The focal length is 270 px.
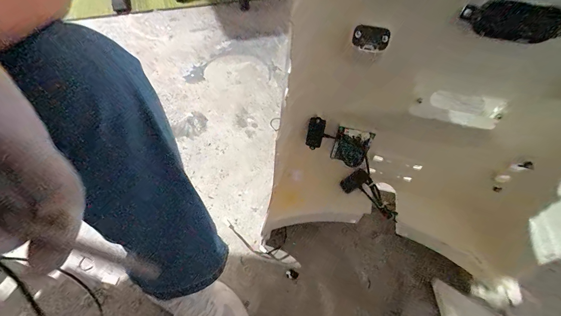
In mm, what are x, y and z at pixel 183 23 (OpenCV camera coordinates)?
(-428, -590, 1190)

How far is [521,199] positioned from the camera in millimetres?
462

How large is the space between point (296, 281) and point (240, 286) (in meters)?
0.125

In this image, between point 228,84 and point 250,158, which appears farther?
point 228,84

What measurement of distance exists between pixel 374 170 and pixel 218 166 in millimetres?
432

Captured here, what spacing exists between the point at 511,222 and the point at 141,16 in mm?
1503

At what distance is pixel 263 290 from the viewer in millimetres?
599

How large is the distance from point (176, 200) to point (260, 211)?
1.163 ft

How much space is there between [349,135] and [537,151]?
277 mm

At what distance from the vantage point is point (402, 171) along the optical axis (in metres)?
0.550

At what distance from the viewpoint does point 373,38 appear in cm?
29.2

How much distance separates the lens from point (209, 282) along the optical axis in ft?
1.542

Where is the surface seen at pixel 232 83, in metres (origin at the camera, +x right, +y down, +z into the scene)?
(-0.176, -0.274, 1.001)

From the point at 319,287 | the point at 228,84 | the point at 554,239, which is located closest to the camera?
the point at 554,239

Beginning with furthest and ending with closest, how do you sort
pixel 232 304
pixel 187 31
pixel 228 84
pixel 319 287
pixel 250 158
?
pixel 187 31 > pixel 228 84 > pixel 250 158 > pixel 319 287 > pixel 232 304

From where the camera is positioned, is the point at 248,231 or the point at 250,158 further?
the point at 250,158

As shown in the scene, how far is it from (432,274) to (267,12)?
3.801ft

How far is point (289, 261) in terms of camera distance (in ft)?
2.060

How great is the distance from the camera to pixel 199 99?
36.88 inches

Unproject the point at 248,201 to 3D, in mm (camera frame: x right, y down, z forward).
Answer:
(-85, 116, 716)

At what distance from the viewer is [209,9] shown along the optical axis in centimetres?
124.9

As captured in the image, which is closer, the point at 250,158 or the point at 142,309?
the point at 142,309

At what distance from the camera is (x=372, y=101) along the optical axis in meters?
0.394
